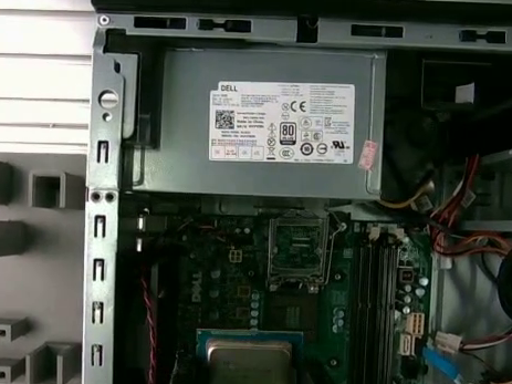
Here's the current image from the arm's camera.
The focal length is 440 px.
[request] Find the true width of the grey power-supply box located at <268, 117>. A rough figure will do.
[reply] ~8 centimeters.
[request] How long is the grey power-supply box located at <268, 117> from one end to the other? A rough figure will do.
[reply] ~12 centimeters.
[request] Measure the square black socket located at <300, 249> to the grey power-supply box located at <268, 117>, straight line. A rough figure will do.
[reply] ~16 centimeters.
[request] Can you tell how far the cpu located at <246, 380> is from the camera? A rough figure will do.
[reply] ~16 centimeters.
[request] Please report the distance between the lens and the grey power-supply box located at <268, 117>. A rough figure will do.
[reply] ~24 centimeters.
